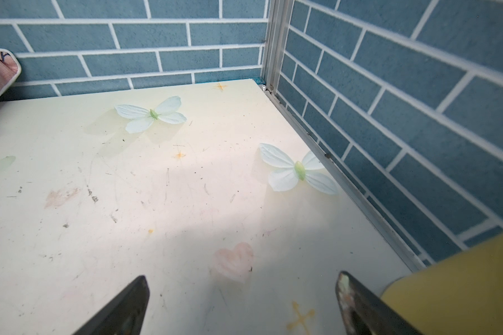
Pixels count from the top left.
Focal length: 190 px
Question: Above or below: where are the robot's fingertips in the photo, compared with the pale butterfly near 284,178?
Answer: below

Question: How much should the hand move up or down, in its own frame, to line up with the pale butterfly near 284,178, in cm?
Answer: down 3.0 centimetres

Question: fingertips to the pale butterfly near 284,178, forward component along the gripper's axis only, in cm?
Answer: 15.4 centimetres

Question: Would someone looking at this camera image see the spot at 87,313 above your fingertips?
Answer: no

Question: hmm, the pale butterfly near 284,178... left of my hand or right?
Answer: right

